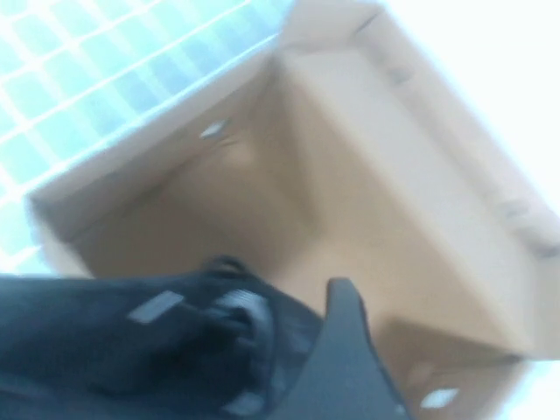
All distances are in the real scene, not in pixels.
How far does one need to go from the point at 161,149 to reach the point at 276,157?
133 mm

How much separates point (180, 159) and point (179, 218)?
5.5 cm

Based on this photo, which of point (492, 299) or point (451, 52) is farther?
point (451, 52)

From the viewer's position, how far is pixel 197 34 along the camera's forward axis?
1.890 ft

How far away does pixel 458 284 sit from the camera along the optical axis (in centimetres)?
43.9

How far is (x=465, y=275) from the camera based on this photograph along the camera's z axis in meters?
0.427

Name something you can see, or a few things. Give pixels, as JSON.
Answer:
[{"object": "shoe", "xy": [149, 333]}]

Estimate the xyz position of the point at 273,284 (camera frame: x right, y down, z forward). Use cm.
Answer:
(-0.5, 6.0, 50.4)

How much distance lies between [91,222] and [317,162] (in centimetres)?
20.3

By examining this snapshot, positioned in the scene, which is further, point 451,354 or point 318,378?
point 451,354

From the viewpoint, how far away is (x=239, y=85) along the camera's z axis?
0.432m

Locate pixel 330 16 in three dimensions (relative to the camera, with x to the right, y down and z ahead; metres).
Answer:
(0.046, -0.179, 0.467)

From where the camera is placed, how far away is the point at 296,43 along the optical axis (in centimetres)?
44.1

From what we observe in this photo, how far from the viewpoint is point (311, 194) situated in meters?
0.511

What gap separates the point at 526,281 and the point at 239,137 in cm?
30.0

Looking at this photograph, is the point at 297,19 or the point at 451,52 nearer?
the point at 297,19

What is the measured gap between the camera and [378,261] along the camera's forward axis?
49.5 cm

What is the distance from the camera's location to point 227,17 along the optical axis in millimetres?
595
